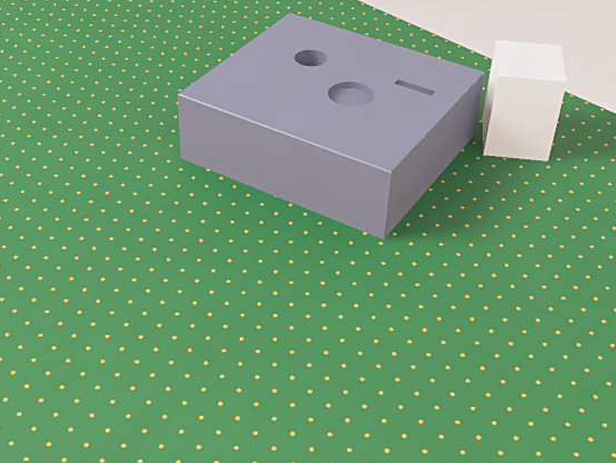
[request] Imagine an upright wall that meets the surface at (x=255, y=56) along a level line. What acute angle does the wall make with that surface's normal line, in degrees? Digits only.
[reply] 0
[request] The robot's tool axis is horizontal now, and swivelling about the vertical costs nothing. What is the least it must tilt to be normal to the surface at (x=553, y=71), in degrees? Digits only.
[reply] 90
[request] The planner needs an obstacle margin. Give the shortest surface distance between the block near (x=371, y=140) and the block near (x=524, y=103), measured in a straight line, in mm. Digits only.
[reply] 5
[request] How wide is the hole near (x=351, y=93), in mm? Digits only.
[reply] 25
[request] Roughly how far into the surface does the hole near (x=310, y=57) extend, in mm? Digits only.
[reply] 9
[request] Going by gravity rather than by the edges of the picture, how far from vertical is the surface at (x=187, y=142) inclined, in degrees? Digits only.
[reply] 0
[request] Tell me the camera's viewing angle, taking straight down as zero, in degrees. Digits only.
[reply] 50
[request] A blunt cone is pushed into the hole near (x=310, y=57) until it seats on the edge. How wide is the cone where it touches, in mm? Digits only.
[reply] 19
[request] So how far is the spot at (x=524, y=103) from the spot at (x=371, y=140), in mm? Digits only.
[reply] 101
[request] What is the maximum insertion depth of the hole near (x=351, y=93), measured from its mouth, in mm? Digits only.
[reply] 4
